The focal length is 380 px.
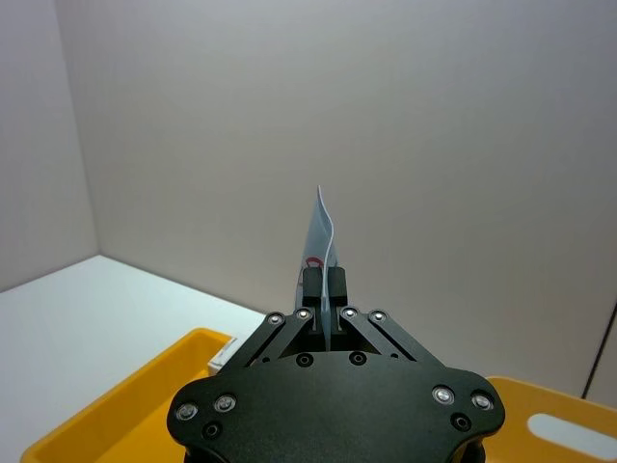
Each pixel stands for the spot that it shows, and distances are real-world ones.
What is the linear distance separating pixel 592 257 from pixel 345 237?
303mm

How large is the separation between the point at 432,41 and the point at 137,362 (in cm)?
59.0

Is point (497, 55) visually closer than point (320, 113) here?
Yes

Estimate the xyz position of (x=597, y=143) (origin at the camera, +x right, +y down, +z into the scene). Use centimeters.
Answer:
(30.1, -9.1, 39.3)

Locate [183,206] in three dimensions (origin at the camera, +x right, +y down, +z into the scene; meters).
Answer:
(-0.235, -0.043, 0.702)

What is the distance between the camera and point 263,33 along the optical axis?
522 mm

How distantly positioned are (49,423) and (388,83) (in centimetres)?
59.0

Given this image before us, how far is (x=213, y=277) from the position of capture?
0.73m

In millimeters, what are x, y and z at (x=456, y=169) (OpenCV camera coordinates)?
(180, -75, 464)

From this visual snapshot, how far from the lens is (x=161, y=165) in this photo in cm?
69.3

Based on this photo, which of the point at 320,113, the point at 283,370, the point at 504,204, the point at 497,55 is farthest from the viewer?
the point at 320,113

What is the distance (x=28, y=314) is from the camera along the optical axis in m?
0.65

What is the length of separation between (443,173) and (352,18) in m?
0.22

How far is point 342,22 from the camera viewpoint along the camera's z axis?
471mm

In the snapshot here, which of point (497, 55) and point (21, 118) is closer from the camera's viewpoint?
point (497, 55)

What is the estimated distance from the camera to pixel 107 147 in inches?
29.35

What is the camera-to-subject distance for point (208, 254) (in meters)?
0.71

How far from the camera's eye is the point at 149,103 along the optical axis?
0.66 m

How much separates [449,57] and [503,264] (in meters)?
0.26

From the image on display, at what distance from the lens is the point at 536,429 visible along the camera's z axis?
46.4 cm

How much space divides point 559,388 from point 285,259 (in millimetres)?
422

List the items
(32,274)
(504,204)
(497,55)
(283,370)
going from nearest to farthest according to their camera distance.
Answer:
(283,370) → (497,55) → (504,204) → (32,274)

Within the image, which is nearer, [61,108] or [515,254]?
[515,254]
